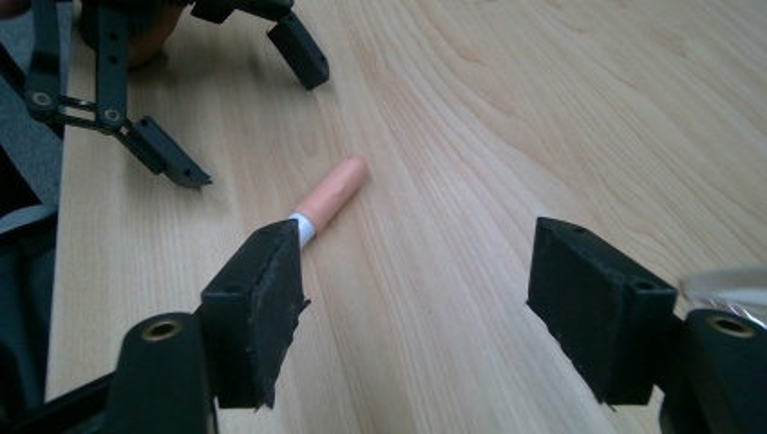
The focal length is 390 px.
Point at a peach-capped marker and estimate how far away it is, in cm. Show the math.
Location: (342, 181)
Edge pixels: (316, 186), (339, 209)
Size in pixels = √((339 - 316)² + (209 - 186)²) = 33 px
Actual size ≈ 1.6 cm
Distance from the camera = focal length × actual size / size in pixels = 390 × 1.6 / 33 = 18.9 cm
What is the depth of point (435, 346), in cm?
17.0
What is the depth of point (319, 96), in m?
0.243
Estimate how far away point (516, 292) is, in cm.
18.5
